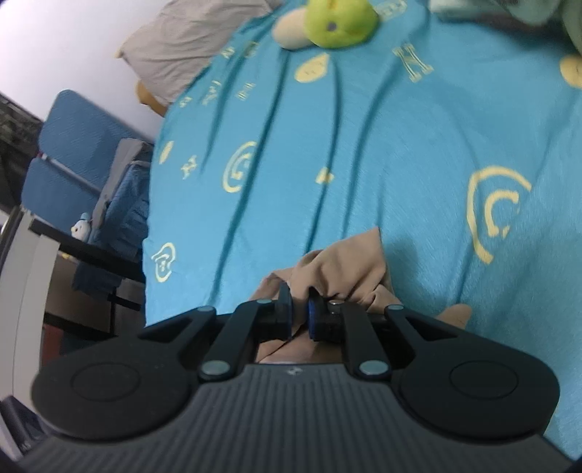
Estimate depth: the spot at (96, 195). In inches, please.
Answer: ~45.9 inches
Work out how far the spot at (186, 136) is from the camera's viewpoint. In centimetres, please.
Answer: ~57.5 centimetres
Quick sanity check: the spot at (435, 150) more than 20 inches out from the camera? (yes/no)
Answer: No
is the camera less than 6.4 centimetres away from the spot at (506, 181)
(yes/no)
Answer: No
